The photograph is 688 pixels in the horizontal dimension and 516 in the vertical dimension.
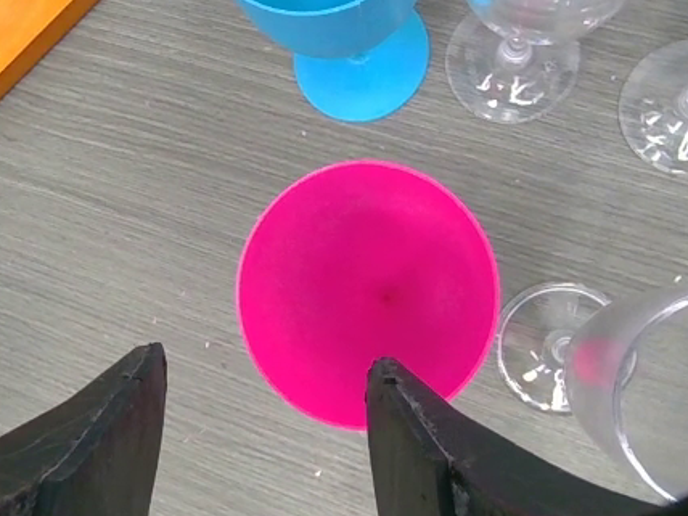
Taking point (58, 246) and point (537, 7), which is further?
point (58, 246)

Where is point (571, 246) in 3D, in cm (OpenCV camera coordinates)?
(11.6, -0.5, 37.3)

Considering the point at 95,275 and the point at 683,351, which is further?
the point at 95,275

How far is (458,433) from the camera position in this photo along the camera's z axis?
3.94 inches

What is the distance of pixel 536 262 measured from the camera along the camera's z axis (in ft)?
1.229

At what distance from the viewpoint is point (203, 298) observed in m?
0.393

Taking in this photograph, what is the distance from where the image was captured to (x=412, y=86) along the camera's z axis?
0.386 m

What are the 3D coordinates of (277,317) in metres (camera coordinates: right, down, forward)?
(-0.023, 0.020, 0.232)

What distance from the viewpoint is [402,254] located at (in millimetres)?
238

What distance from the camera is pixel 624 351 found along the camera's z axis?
16.8 cm

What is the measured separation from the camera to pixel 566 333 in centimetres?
36.9

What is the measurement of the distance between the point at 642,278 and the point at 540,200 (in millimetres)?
64

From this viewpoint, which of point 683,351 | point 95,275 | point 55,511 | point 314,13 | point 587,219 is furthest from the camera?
point 95,275

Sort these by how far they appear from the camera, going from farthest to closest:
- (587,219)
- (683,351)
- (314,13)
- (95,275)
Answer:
(95,275), (587,219), (683,351), (314,13)

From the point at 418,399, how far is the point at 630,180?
0.297m

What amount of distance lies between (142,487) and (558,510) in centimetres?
7.8

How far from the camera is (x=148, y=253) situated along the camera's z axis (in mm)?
399

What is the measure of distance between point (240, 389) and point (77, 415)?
0.955 feet

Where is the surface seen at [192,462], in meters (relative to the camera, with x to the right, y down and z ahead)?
(-0.088, 0.117, 0.387)

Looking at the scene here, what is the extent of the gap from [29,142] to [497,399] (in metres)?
0.312

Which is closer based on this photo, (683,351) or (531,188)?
(683,351)

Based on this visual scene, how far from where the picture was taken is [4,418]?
402mm

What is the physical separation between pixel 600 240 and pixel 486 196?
6.1 cm
